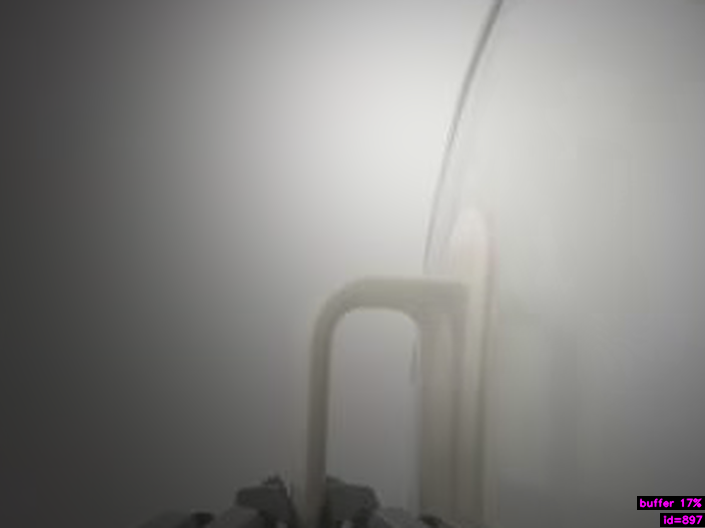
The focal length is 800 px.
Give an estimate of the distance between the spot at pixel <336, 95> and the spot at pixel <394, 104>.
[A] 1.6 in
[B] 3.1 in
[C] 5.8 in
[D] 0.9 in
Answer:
A
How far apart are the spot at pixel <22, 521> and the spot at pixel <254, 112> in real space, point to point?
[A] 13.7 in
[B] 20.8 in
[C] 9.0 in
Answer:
A
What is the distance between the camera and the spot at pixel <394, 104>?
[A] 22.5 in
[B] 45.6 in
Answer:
A
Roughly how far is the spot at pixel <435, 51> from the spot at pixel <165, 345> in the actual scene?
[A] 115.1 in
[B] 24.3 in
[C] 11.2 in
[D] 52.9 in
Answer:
C
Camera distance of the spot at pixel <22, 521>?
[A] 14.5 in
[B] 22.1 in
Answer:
B
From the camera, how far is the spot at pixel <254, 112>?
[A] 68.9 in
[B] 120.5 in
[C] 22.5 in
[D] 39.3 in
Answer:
C
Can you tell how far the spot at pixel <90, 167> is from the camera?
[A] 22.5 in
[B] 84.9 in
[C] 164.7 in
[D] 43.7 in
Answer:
A
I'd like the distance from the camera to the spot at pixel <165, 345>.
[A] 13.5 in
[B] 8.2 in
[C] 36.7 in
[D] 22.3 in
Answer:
D
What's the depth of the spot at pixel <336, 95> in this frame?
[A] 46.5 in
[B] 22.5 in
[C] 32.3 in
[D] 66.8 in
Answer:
B
